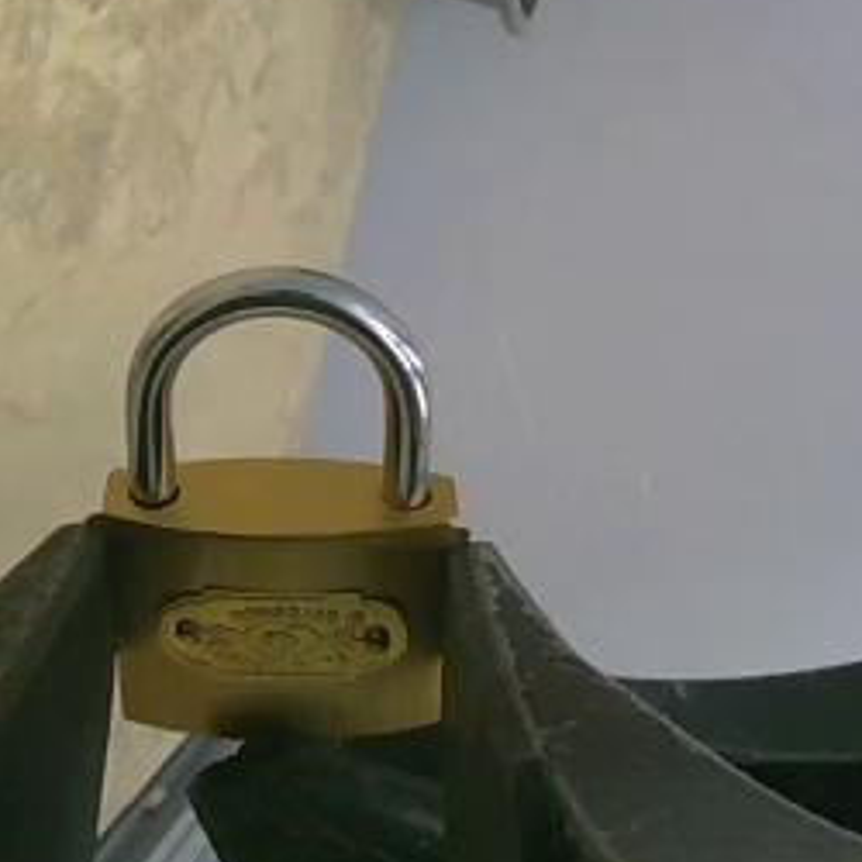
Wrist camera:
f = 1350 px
(1) is the brass padlock over 60 millimetres wide
Solution: No
